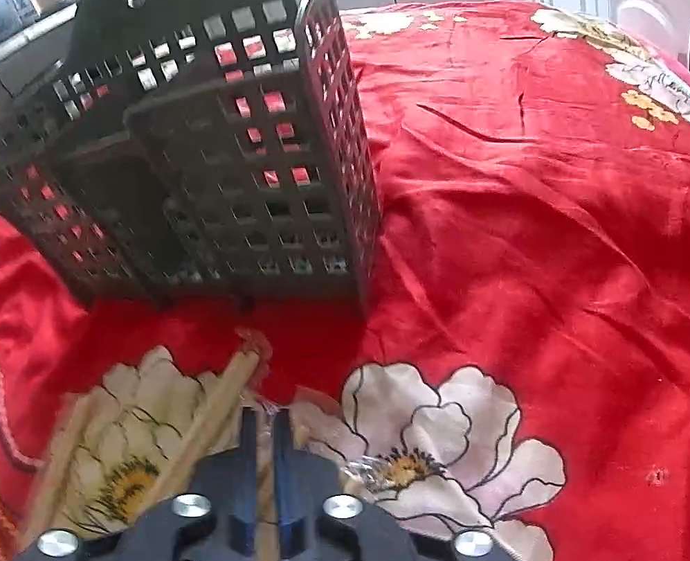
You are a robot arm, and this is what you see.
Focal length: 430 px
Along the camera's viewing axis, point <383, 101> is 0.294 meters out.
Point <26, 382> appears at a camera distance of 0.185 meters.
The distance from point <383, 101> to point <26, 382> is 0.301 meters.
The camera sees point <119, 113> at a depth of 0.169 meters.
